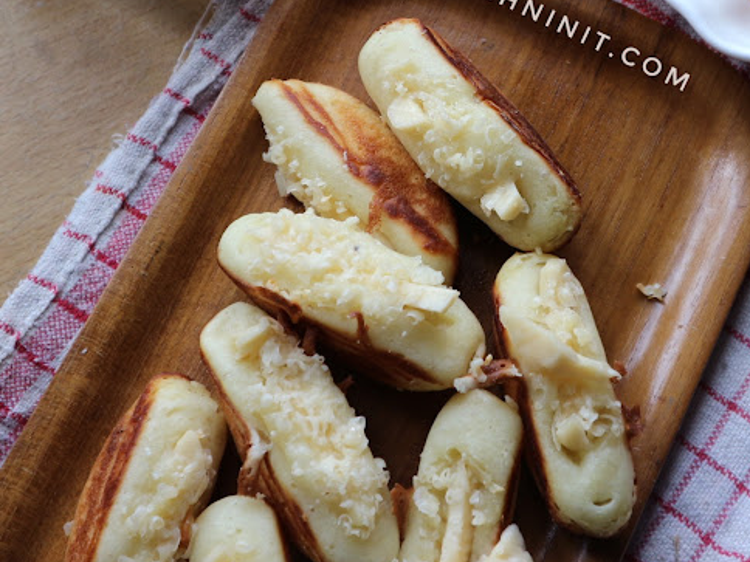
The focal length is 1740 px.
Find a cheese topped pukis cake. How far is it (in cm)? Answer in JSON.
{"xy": [564, 395], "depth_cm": 49.0}
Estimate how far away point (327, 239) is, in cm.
49.3
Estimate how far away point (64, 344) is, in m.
0.530
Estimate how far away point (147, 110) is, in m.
0.546
